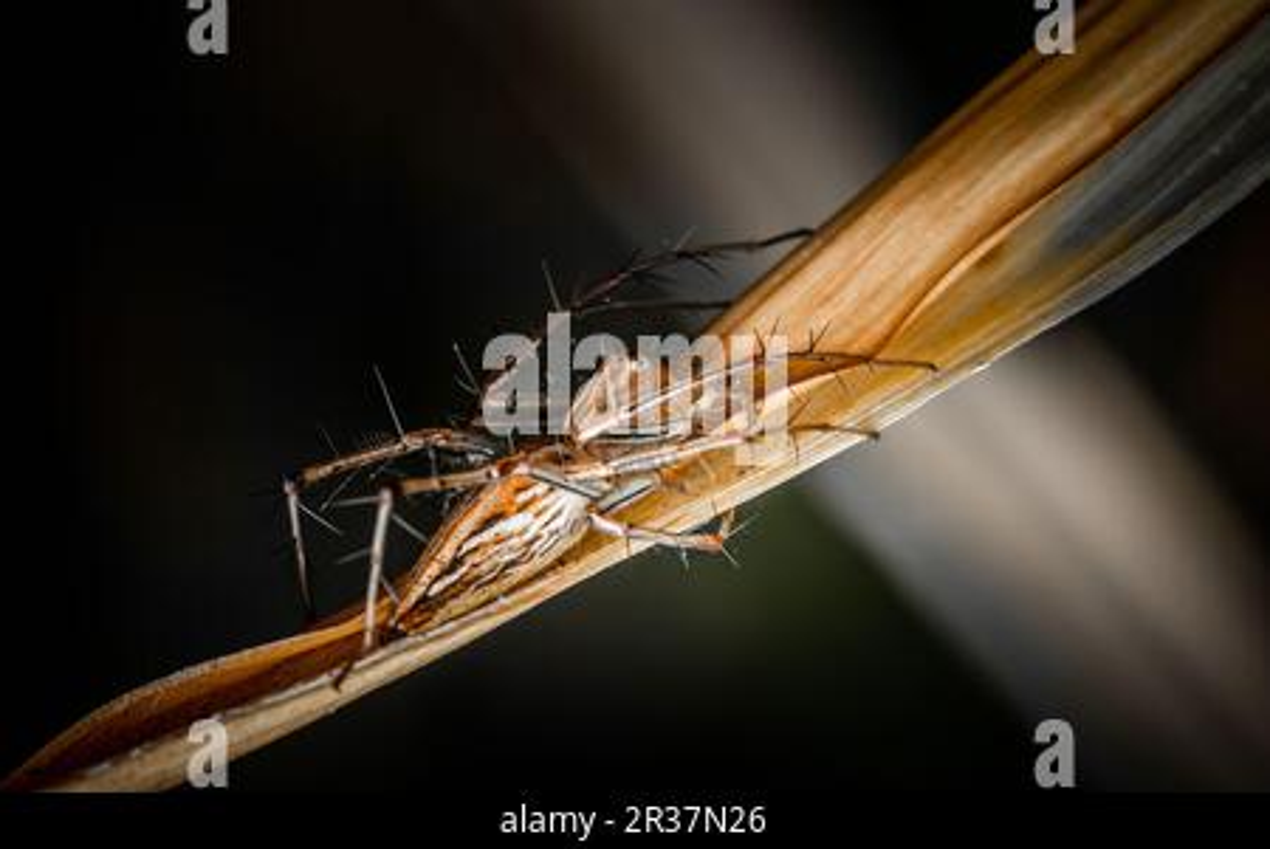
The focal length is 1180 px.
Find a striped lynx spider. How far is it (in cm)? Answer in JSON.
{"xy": [560, 463], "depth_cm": 2.9}
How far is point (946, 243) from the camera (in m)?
0.024
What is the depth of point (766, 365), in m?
0.027
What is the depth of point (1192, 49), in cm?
2.2
